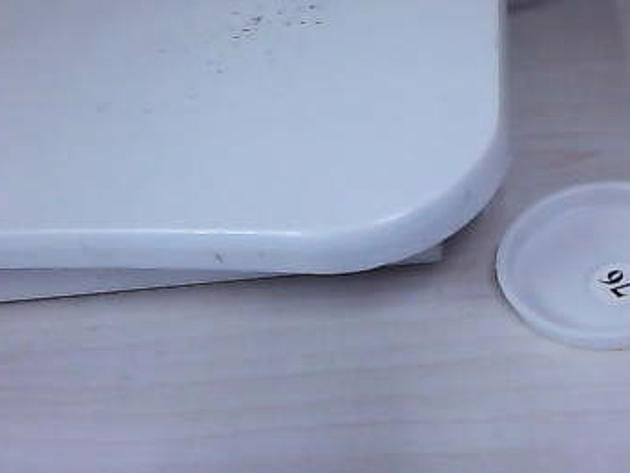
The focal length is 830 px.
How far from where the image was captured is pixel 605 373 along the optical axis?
24.2 cm

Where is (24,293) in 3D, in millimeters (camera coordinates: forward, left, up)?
(325, 107, -21)

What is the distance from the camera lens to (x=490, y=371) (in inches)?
10.01

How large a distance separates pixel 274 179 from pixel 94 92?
0.346 ft

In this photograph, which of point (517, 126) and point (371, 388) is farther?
point (517, 126)

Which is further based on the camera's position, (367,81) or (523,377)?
(367,81)

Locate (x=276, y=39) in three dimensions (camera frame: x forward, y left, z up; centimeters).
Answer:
(31.9, 1.5, 7.6)

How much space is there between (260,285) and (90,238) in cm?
6.7

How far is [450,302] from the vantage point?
0.911 feet

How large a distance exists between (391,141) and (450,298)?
60 millimetres

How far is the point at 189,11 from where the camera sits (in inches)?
13.94

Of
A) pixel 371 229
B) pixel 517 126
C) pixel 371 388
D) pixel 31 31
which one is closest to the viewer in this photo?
pixel 371 229

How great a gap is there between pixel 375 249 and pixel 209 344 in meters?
0.09

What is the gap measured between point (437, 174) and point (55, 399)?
155 mm

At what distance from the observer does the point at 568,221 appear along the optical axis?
28.3 cm

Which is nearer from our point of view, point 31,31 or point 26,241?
point 26,241

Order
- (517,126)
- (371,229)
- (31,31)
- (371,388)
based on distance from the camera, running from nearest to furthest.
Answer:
(371,229) < (371,388) < (517,126) < (31,31)

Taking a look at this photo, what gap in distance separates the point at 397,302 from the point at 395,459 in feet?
0.19

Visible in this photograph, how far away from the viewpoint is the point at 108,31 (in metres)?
0.36

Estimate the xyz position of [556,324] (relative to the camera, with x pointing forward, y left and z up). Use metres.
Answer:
(0.256, -0.076, -0.028)

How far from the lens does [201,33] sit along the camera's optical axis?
13.31 inches

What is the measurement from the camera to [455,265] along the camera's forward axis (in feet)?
0.94

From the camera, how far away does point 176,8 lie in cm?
36.0
